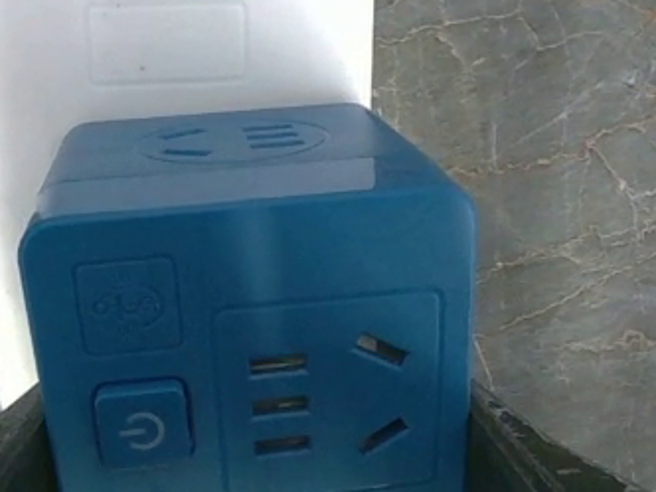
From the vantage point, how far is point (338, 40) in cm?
16.0

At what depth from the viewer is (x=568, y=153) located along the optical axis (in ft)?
0.72

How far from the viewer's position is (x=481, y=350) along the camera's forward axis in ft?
0.76

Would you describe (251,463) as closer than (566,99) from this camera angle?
Yes

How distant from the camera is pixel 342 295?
112 mm

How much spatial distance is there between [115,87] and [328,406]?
2.89 inches

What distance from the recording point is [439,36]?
0.20 meters

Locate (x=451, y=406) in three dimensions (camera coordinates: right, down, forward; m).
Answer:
(0.017, 0.023, 0.121)

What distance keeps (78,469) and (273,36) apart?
0.277 ft

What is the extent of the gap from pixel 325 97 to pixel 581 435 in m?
0.14

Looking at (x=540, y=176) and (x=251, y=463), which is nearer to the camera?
(x=251, y=463)

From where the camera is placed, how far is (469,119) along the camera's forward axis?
0.684 ft

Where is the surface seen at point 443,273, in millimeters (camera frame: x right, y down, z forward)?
(15, 4, 114)

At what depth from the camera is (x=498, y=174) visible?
0.706ft

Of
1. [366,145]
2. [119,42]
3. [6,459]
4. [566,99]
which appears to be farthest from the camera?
[566,99]

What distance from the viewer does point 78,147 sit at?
13.7cm

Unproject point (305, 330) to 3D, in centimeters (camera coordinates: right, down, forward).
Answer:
(-0.3, 1.1, 11.3)

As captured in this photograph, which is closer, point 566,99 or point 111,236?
point 111,236

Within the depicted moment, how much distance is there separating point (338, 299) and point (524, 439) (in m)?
0.03

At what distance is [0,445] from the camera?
0.10 meters

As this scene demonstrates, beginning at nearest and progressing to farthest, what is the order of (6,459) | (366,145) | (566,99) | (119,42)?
(6,459) → (366,145) → (119,42) → (566,99)

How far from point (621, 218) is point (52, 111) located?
148 millimetres

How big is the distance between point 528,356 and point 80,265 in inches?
6.27
